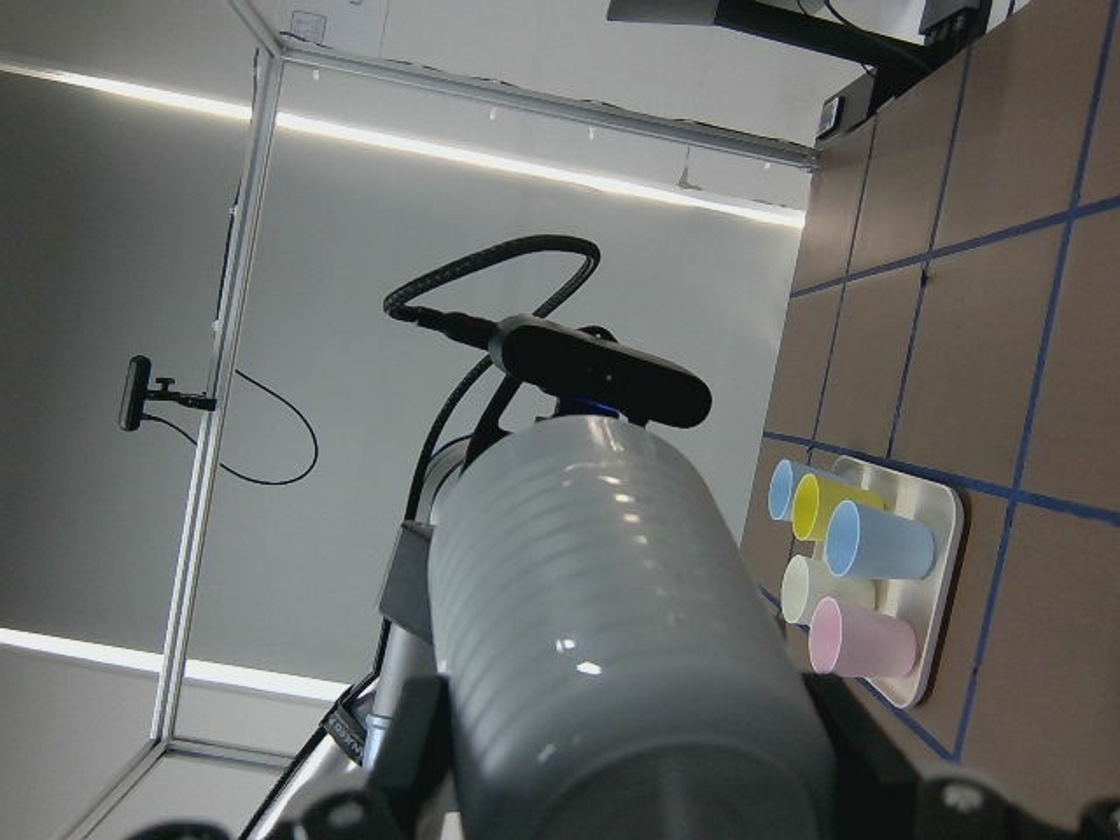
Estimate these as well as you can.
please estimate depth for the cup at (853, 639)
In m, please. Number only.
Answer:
0.773
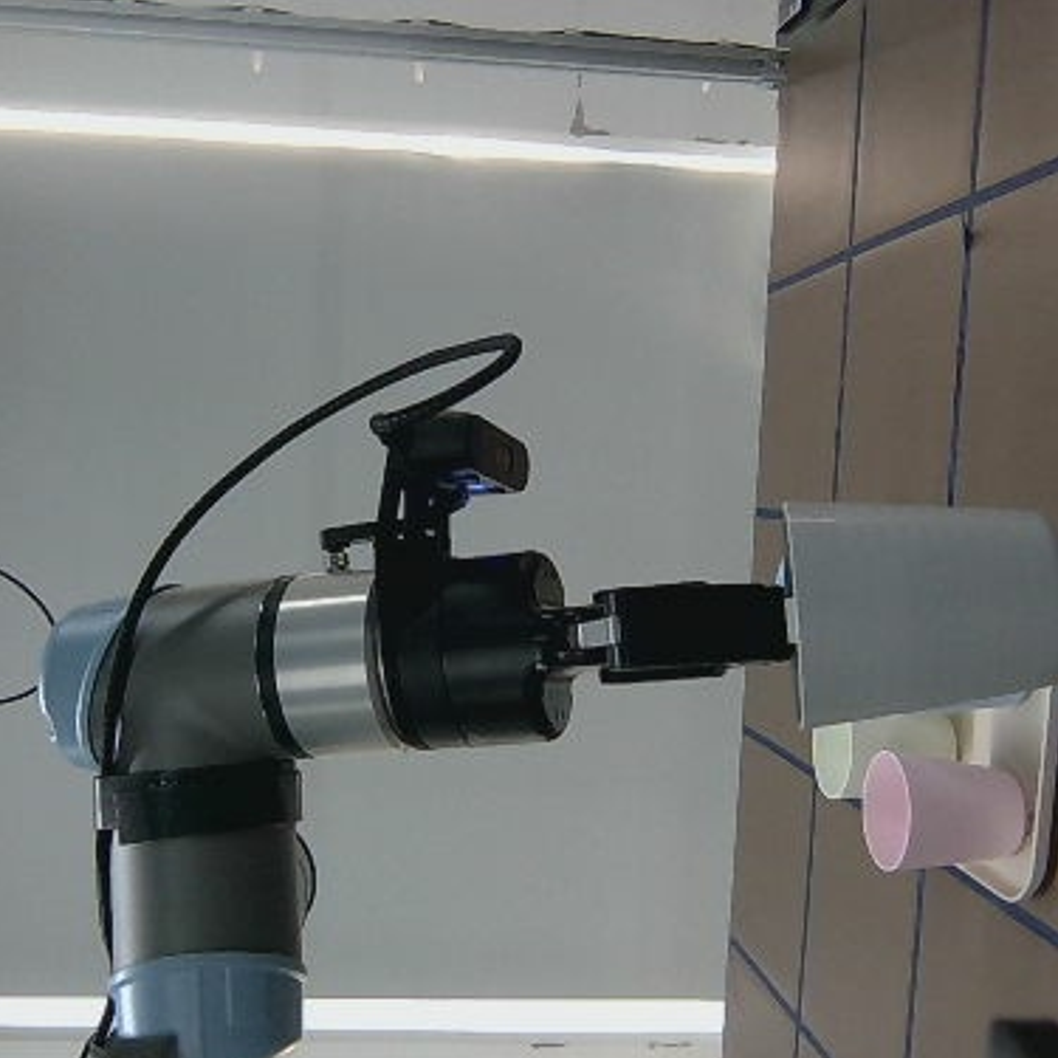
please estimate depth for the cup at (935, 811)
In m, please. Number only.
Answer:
0.811
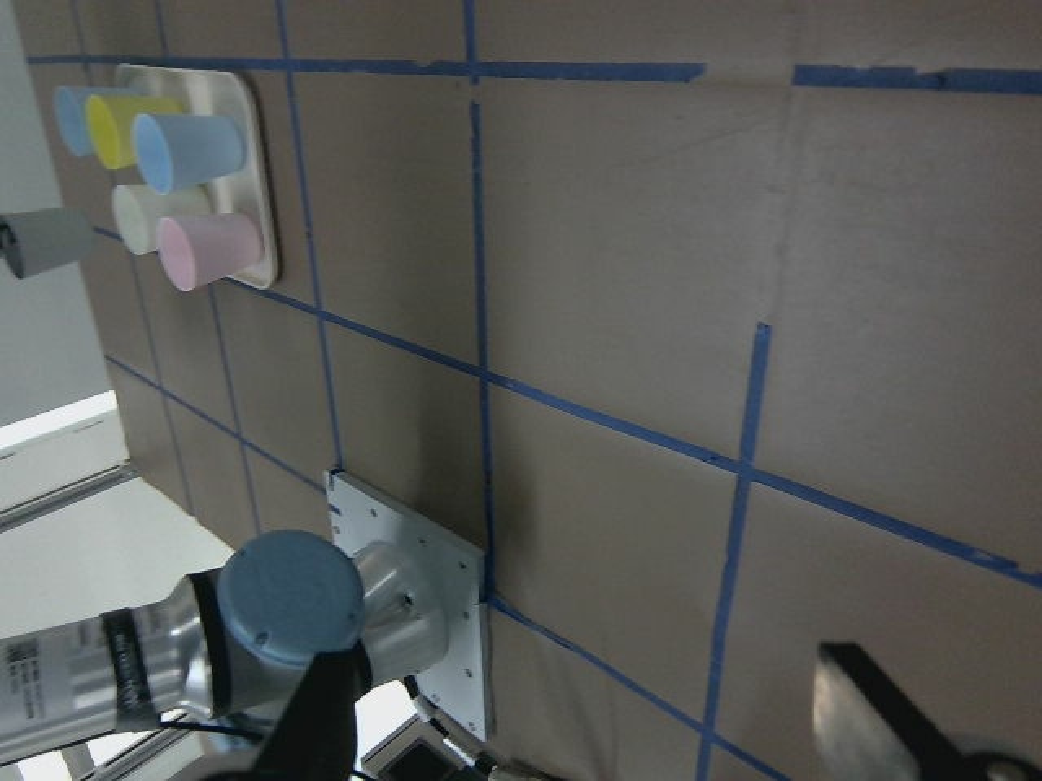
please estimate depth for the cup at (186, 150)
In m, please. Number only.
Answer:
0.725
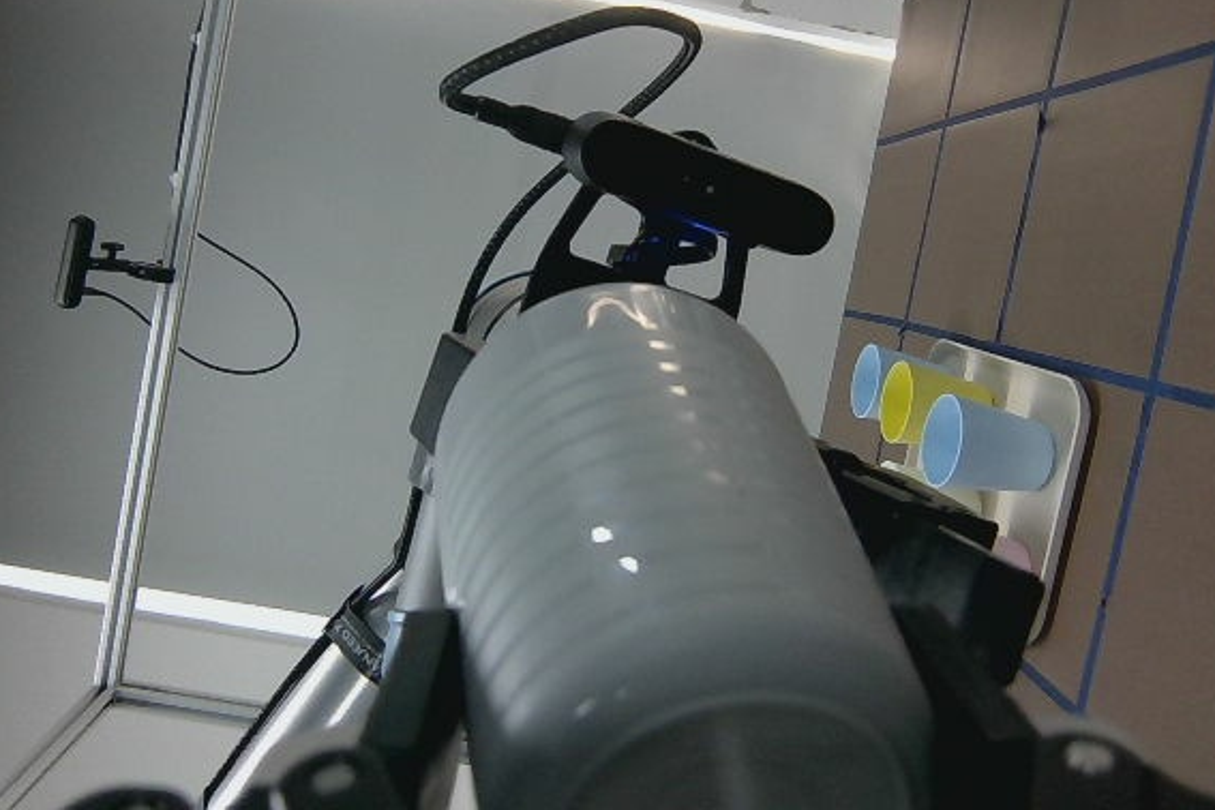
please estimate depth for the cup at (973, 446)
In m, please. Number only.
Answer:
0.775
